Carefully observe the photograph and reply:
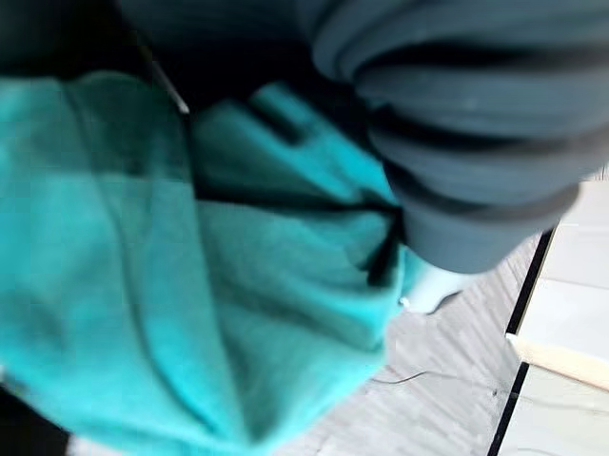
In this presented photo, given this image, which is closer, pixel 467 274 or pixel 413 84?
pixel 413 84

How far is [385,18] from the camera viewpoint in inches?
2.10

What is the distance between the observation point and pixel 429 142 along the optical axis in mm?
68

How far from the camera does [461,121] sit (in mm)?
62

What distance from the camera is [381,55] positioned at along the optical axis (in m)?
0.061

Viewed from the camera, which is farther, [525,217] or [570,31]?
[525,217]

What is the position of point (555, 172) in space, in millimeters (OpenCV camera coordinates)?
(53, -14, 62)

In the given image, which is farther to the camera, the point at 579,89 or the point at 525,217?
the point at 525,217

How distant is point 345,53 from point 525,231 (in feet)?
0.232

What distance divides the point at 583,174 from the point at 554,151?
1.2 centimetres

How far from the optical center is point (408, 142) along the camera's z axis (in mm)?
72

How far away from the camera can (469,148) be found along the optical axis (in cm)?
6.4

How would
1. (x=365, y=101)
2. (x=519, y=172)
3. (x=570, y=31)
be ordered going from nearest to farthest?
(x=570, y=31)
(x=519, y=172)
(x=365, y=101)

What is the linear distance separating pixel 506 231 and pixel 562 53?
0.049m

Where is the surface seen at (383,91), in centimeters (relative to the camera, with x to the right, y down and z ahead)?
(1.6, -3.3, 6.5)

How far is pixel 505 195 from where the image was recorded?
0.072 meters

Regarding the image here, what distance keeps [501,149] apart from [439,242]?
4.3 cm

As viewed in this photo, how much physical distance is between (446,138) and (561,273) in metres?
1.548

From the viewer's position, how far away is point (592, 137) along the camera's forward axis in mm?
57

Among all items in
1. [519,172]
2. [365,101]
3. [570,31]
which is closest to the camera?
[570,31]

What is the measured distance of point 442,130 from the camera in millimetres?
66

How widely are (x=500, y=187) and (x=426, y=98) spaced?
29 mm

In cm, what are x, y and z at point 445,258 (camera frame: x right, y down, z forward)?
(5.0, 0.8, 10.7)
